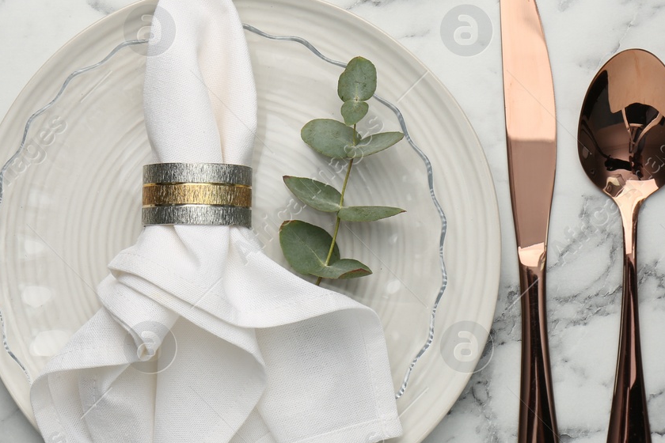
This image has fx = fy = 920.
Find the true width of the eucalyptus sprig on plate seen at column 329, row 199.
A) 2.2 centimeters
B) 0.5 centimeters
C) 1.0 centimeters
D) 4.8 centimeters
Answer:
D)
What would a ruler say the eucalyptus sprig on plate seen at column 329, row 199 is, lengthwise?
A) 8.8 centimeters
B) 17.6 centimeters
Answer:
A)
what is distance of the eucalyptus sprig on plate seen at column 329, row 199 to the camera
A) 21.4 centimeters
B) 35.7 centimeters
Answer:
B)
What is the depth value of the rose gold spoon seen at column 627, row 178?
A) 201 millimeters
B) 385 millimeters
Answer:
B)
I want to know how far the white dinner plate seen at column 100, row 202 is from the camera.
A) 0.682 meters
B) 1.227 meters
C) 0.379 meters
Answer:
C)
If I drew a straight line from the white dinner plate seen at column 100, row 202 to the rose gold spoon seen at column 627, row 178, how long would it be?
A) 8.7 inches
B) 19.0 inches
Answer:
A)
